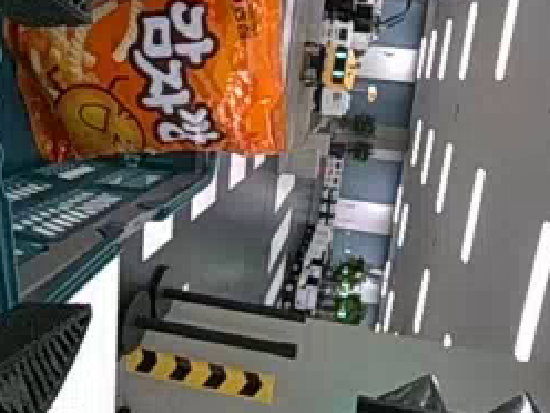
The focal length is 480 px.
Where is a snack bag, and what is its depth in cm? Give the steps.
Pixel: (158, 81)
Edge pixels: (30, 115), (279, 49)
Size in pixels = √((279 − 30)² + (115 − 49)²) = 258 px
Actual size ≈ 22.1 cm
Distance = focal length × actual size / size in pixels = 480 × 22.1 / 258 = 41.1 cm
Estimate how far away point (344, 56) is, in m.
6.788
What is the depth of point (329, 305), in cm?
1028.0
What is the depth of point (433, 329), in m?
7.406
